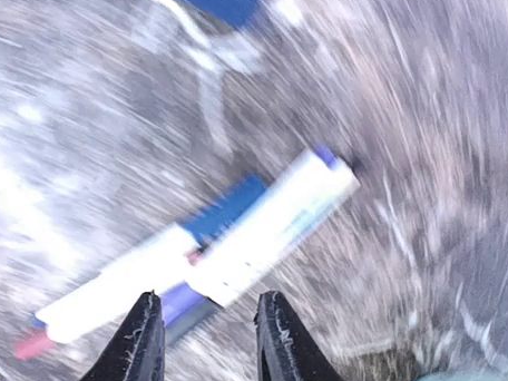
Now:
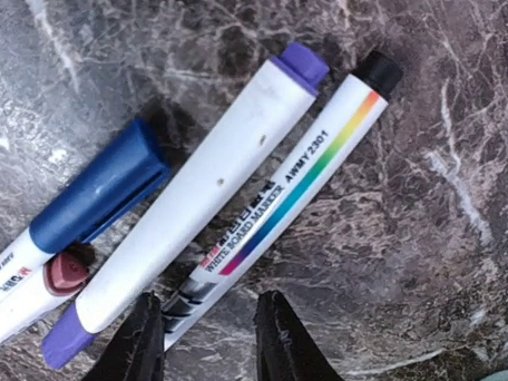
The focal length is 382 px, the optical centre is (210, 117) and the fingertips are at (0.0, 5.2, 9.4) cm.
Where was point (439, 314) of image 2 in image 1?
[388, 312]
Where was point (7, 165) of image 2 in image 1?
[167, 189]
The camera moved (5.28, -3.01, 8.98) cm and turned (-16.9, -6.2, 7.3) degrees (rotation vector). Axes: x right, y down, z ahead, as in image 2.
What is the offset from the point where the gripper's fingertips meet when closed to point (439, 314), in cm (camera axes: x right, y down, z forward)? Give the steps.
In image 1: (388, 312)
Lens distortion: significant, but it mostly cancels in the depth
Without the rotation = (388, 312) rotated by (16.9, 6.2, -7.3) degrees = (438, 168)
Parallax in y = 168 - 314 = -146 px
Pixels from centre = 168 - 117 = 51 px
Depth = (focal length × move down - pixels from centre × move ahead) / parallax = (382 × (-3.01) - 51 × 8.98) / (-146) = (-1149.82 - 457.98) / (-146) = -1607.8 / (-146) = 11.0 cm
Right of the camera ≈ 8.4 cm
Down from the camera ≈ 7.2 cm
Offset = (right, down, depth) - fingertips = (8.4, 7.2, 11.0) - (0.0, 5.2, 9.4) = (8.4, 2.0, 1.6) cm
Would the fingertips close on that exact spot? no
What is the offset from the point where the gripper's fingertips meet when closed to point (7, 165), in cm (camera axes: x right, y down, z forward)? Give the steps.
In image 1: (167, 189)
Lens distortion: too large to triangulate
Depth ≈ 9.0 cm
Right of the camera ≈ -5.3 cm
Down from the camera ≈ 1.3 cm
Offset = (right, down, depth) - fingertips = (-5.3, 1.3, 9.0) - (0.0, 5.2, 9.4) = (-5.3, -3.9, -0.4) cm
Would the fingertips close on that exact spot? no
